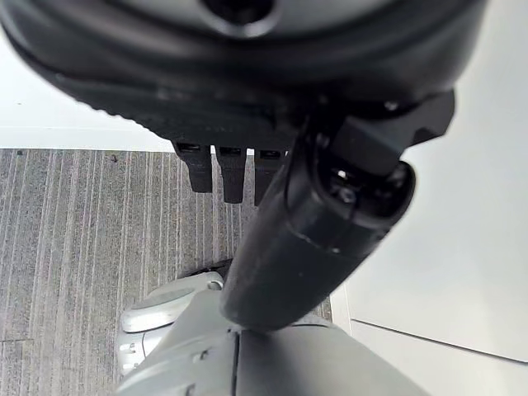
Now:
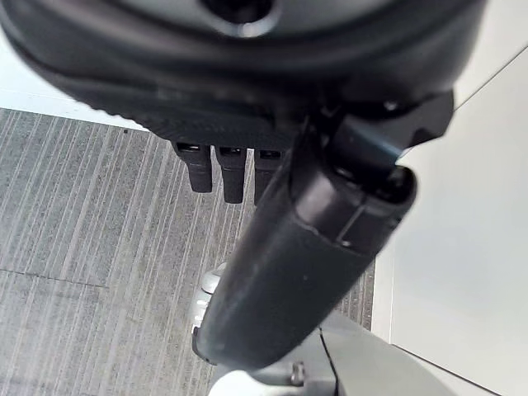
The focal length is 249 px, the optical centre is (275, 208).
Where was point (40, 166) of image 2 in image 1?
out of view
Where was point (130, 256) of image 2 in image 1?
[52, 296]
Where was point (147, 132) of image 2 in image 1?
[46, 149]
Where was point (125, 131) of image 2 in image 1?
[19, 152]
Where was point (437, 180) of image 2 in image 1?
hidden
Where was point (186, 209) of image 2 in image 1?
[112, 228]
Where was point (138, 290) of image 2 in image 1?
[70, 334]
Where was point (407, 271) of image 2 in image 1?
hidden
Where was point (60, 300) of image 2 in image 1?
out of view
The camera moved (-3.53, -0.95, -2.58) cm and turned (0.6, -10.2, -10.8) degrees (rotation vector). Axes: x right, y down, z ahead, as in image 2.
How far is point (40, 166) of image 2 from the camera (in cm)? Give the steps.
Same point in image 1: out of view, so can't triangulate
Depth by eye ~ 67.5 cm
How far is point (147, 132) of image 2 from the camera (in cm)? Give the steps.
Same point in image 1: (46, 149)
Lens distortion: small
With the camera's turn undone = (46, 149) rotated by (-0.6, 10.2, 10.8) degrees = (129, 126)
Parallax in x = 129 - 147 = -18 px
Pixels from centre = 129 - 275 = -146 px
Depth = (focal length * move right - pixels from centre * move ahead) / parallax = (249 * (-3.53) - (-146) * (-2.58)) / (-18) = (-878.97 - 376.68) / (-18) = -1255.65 / (-18) = 69.8 cm
